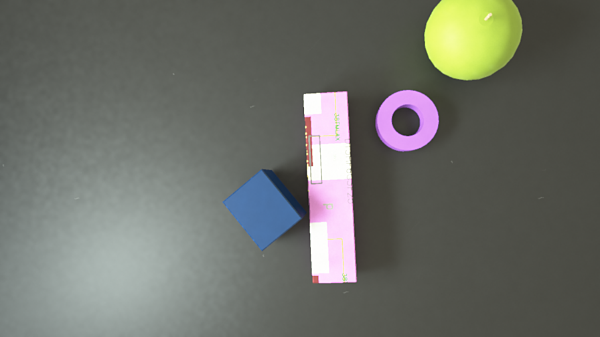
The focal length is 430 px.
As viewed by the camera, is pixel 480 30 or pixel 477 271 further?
pixel 477 271

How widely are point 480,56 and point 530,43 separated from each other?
4.08 inches

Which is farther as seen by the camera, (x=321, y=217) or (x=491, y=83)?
(x=491, y=83)

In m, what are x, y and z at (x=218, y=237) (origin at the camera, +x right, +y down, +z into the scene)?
(-0.087, 0.074, 0.455)

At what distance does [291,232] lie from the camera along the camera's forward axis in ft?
1.472

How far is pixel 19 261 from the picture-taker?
0.473 metres

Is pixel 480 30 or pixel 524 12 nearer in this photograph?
pixel 480 30

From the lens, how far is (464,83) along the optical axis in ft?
1.434

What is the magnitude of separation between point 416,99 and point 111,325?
402mm

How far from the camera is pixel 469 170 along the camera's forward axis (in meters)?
0.435

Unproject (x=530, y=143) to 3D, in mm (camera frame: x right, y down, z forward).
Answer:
(232, -25, 431)

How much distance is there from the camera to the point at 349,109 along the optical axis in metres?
0.446

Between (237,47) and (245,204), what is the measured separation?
0.178 m

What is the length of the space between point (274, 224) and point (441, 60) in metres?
0.214

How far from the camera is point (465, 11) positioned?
1.197 ft

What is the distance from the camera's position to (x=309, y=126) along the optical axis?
410 millimetres

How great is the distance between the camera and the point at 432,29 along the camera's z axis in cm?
38.7

